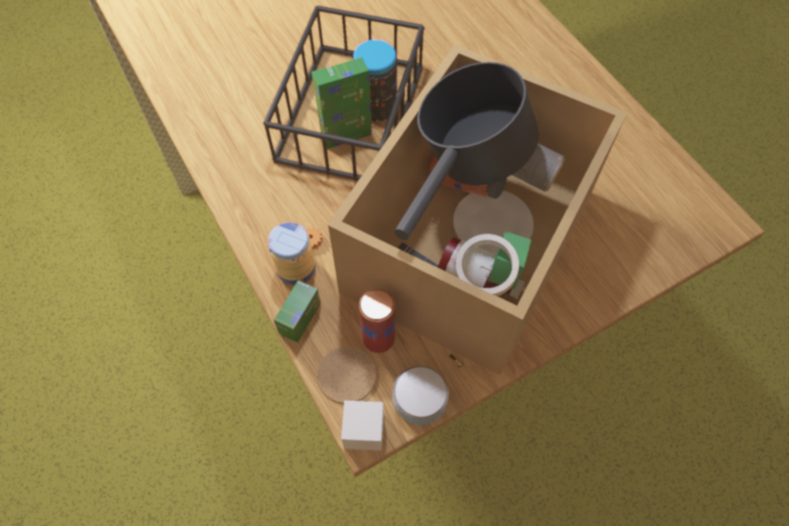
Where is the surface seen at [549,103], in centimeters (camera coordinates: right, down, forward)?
(25.1, -25.9, 112.2)

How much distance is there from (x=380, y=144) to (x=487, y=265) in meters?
0.276

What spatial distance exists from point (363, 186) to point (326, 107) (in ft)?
0.895

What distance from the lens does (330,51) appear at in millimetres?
1427

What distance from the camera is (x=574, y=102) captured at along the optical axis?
1093 millimetres

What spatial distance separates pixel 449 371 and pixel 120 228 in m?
1.621

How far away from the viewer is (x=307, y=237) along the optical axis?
1.103 meters

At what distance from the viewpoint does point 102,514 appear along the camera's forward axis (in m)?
1.900

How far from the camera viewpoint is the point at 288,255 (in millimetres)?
1087

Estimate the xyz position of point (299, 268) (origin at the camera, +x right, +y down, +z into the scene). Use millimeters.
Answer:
(-154, 9, 1124)

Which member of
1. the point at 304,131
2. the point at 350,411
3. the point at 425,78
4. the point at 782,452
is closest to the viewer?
the point at 350,411

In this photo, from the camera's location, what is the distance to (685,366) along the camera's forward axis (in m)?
2.104

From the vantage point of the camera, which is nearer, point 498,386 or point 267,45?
point 498,386

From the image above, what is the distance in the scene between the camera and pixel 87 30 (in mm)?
2780

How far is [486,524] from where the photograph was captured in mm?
1887

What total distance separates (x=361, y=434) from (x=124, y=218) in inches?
65.45

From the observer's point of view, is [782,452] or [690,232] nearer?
[690,232]
